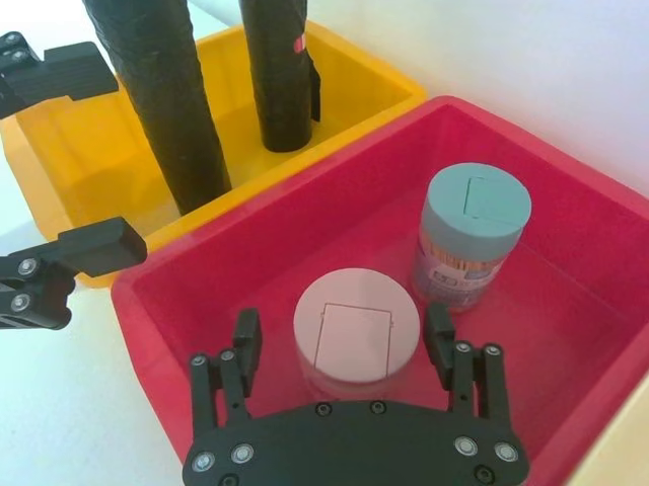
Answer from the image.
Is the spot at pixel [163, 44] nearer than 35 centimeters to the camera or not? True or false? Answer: true
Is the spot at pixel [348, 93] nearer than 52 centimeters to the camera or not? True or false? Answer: true
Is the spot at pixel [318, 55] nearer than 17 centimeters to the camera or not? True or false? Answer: false
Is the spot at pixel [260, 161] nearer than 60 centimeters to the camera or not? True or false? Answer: true
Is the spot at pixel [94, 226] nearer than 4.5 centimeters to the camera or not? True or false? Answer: false
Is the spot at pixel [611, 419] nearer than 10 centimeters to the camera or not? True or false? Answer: false
